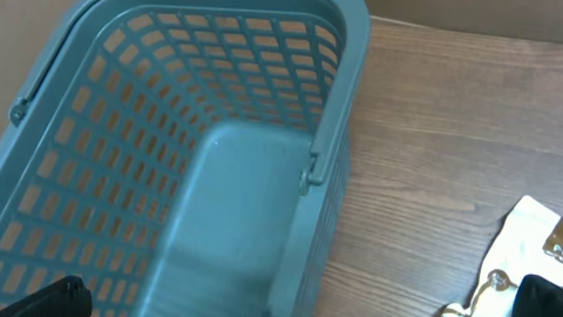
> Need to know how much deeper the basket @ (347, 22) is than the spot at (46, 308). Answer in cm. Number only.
20.6
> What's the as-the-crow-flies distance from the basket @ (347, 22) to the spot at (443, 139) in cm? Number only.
29.5
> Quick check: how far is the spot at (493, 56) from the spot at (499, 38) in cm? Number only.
3.3
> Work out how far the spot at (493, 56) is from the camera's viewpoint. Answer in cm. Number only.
53.1
